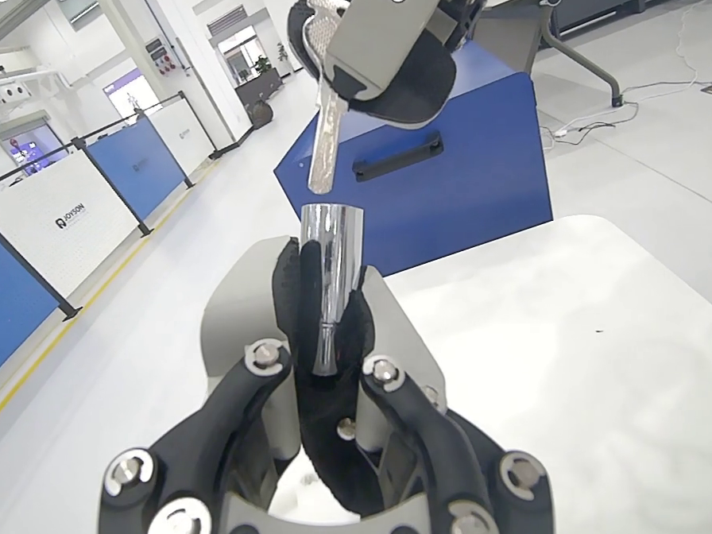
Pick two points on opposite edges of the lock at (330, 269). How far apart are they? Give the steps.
Physical size ≈ 5.2 cm
Edge pixels: (327, 376), (332, 204)
Size in the image = √((332 − 327)² + (376 − 204)²) = 172 px
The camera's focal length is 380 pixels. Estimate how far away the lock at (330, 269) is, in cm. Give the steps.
Depth = focal length × physical size / size in the image = 380 × 5.2 / 172 = 11.5 cm
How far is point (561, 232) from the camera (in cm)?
54.1
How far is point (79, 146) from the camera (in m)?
3.767
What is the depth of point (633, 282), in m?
0.420
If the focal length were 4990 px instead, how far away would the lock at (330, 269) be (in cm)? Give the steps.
Depth = focal length × physical size / size in the image = 4990 × 5.2 / 172 = 150.9 cm
